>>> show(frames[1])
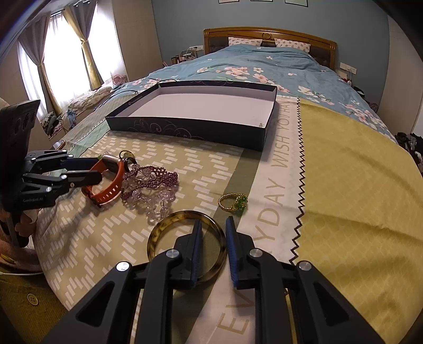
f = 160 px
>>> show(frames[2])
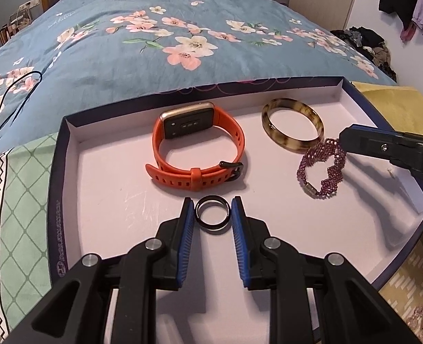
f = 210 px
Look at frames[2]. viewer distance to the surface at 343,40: 1150 millimetres
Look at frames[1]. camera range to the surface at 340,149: 177 millimetres
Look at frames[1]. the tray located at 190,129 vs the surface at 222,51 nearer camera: The tray located at 190,129
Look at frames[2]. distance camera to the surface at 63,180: 117 millimetres
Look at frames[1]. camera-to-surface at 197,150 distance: 197 millimetres
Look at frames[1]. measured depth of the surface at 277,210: 132 millimetres
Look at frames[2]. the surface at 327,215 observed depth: 138 millimetres
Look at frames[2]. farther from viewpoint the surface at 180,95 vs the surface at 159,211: The surface at 180,95
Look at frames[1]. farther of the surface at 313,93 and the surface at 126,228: The surface at 313,93
